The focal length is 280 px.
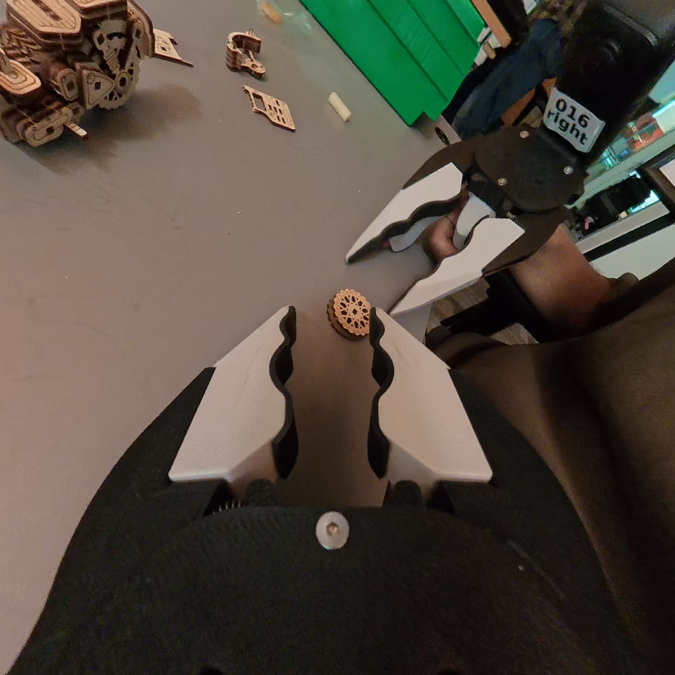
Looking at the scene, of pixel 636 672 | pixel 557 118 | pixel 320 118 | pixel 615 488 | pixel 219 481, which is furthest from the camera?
pixel 320 118

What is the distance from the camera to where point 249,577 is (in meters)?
0.045

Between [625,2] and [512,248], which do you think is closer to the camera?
[625,2]

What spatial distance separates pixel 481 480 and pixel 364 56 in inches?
18.49

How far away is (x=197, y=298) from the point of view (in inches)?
5.62

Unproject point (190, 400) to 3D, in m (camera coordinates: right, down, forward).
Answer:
(-0.042, 0.018, 0.081)

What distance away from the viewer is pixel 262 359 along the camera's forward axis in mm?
97

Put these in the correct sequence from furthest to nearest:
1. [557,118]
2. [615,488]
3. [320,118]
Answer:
[320,118] → [557,118] → [615,488]

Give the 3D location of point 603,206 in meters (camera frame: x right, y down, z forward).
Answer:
(3.612, -1.771, 3.841)

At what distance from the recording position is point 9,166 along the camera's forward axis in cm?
11.7

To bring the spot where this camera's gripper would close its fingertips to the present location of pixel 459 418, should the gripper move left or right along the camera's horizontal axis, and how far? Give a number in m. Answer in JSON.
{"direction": "right", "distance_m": 0.033}

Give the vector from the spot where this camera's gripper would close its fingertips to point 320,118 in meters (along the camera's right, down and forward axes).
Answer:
(-0.016, -0.191, 0.114)

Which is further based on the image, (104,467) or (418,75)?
(418,75)

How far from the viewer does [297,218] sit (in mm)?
203

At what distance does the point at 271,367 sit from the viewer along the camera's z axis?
3.67 inches

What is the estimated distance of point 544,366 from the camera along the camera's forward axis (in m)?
0.227

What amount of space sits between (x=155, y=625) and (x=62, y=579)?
0.025 m

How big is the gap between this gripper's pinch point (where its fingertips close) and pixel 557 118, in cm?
19.0

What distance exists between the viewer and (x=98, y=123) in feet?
0.475

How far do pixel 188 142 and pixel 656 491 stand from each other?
31.4cm

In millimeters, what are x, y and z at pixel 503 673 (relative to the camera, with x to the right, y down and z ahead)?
(21, 44, 37)

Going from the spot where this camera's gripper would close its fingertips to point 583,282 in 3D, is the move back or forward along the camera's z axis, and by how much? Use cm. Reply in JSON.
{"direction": "forward", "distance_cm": 15.0}

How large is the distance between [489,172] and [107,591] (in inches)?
10.16

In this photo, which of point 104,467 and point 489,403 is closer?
point 489,403

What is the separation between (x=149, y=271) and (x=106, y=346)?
4.0 cm

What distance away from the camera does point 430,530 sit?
0.164ft

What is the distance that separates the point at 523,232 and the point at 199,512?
22.5cm
